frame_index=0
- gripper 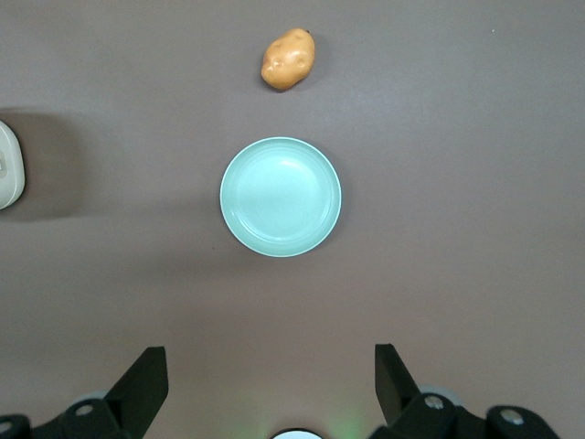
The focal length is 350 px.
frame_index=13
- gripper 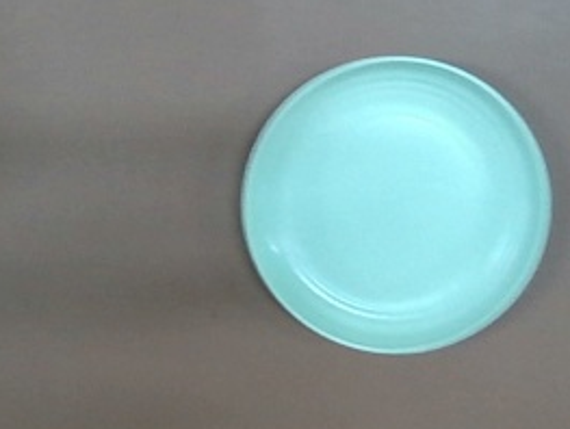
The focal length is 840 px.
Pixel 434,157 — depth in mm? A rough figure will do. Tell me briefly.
Around 549mm.
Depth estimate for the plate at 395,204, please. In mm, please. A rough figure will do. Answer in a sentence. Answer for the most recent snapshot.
I'd say 559mm.
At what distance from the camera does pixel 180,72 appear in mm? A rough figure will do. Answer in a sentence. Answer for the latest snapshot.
The depth is 565mm.
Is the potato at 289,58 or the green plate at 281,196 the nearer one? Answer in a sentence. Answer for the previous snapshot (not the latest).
That would be the potato.
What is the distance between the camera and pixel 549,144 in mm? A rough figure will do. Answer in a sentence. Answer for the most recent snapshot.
That's 549mm.
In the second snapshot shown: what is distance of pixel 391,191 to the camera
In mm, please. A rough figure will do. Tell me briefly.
Approximately 557mm.
